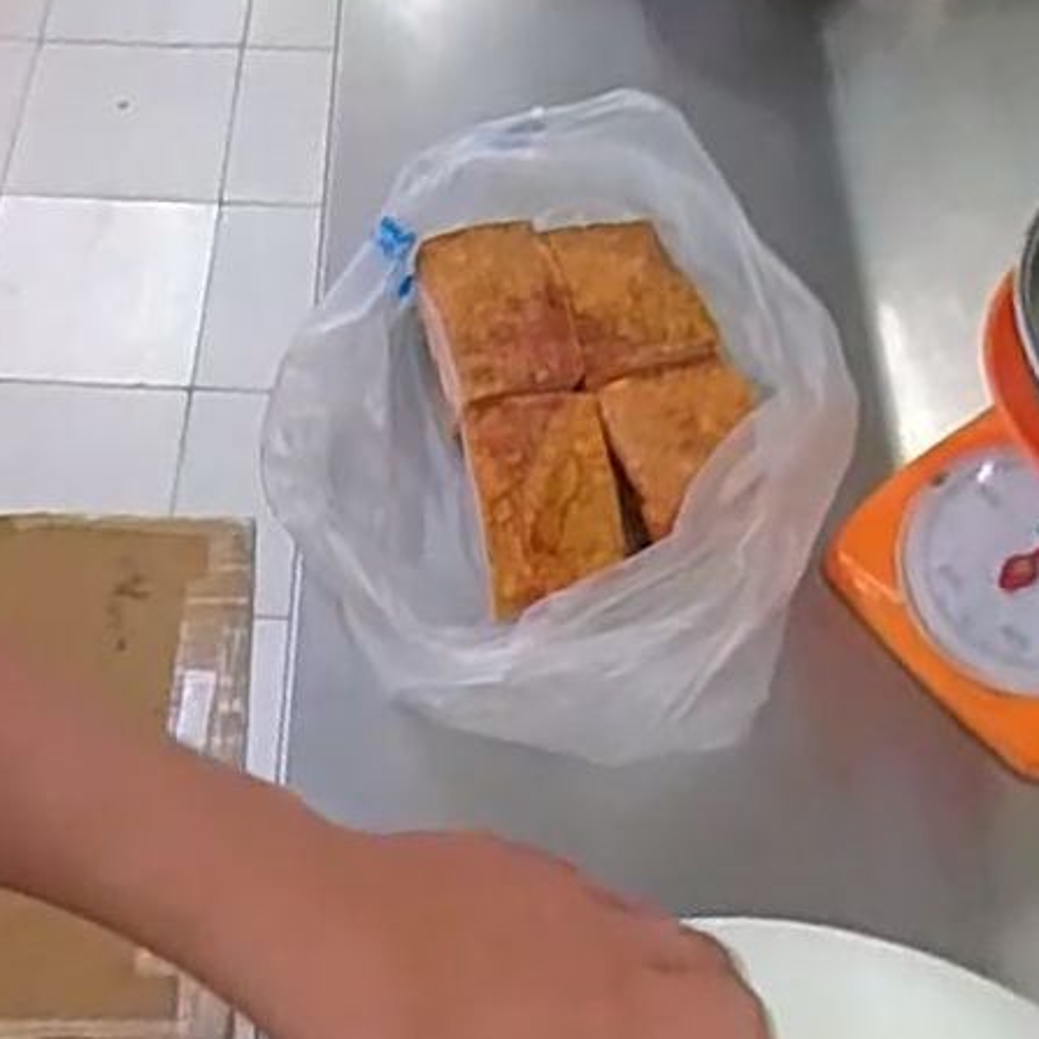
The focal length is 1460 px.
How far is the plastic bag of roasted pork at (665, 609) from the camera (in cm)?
68.2
